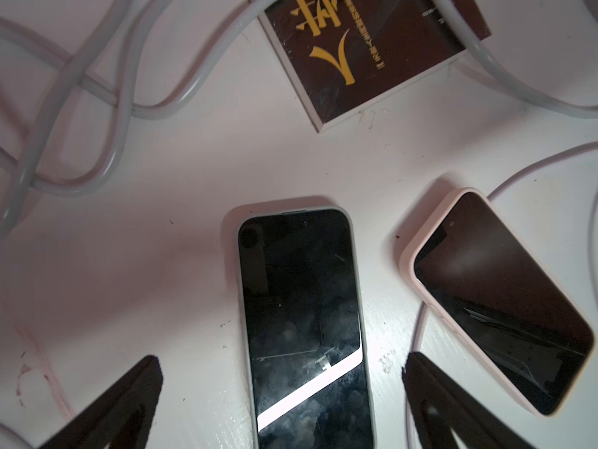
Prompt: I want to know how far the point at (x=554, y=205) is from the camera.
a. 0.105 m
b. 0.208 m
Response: b.

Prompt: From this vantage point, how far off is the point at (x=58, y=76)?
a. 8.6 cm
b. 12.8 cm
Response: b.

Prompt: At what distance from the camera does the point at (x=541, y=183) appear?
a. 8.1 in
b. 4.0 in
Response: a.

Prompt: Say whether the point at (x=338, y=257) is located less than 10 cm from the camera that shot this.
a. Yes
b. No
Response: b.

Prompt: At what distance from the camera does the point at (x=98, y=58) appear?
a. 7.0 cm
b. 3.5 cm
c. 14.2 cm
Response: c.

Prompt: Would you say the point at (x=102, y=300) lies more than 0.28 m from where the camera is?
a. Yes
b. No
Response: b.

